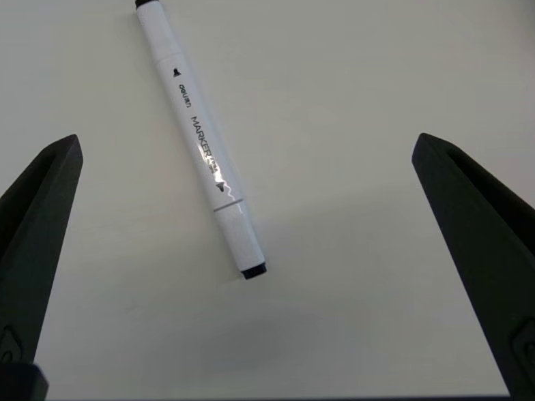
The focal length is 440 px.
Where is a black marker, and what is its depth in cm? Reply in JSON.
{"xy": [200, 135], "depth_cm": 21.7}
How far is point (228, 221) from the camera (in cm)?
21.2
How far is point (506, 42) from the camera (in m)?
0.230
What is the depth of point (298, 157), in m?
0.229
